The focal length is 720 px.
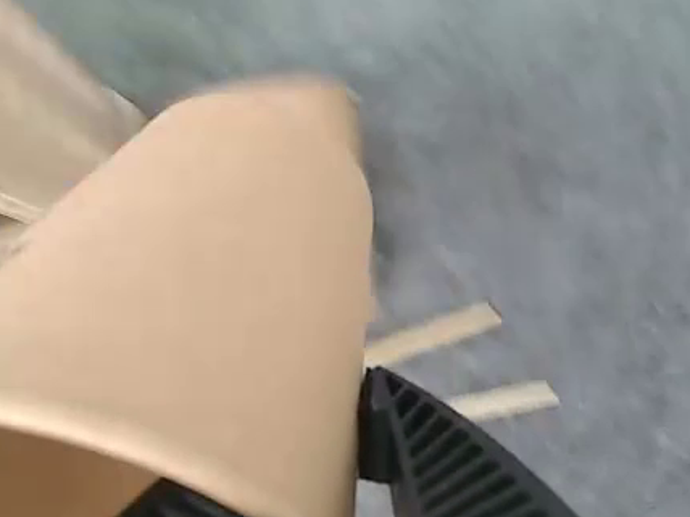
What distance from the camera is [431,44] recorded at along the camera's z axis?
32.5 centimetres

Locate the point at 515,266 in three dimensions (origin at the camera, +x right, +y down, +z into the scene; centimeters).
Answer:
(7.3, 0.3, 30.7)

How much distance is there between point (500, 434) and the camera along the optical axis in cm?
29.9

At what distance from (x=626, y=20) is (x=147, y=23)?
21.4 cm

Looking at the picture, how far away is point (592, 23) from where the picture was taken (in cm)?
31.8

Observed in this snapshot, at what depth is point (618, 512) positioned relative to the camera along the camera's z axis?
0.29m

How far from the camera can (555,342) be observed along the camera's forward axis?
0.989ft

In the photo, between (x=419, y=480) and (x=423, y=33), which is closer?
(x=419, y=480)

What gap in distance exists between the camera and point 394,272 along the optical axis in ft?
1.03

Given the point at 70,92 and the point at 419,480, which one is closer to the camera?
the point at 419,480

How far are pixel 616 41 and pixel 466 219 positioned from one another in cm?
10.5

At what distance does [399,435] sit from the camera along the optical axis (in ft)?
0.38

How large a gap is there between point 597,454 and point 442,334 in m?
0.08

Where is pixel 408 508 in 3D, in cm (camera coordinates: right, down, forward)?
(0.9, 3.5, 10.0)

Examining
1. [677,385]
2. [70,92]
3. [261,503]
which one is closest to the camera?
[261,503]

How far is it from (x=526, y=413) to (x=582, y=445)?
27mm

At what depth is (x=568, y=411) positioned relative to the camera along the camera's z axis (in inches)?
11.71

